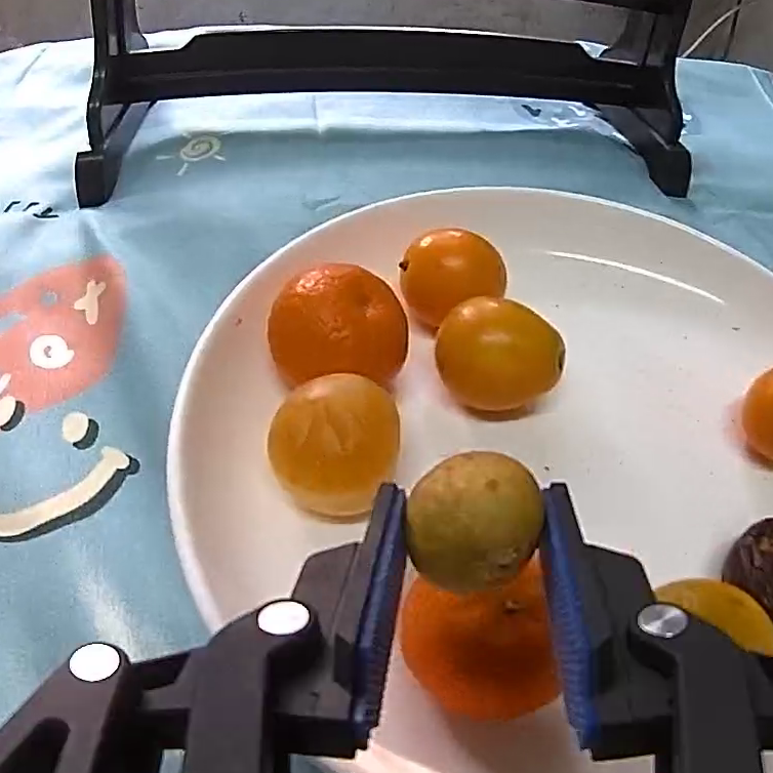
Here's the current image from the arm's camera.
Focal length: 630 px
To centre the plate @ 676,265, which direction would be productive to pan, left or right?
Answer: right
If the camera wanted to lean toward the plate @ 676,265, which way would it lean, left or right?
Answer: right
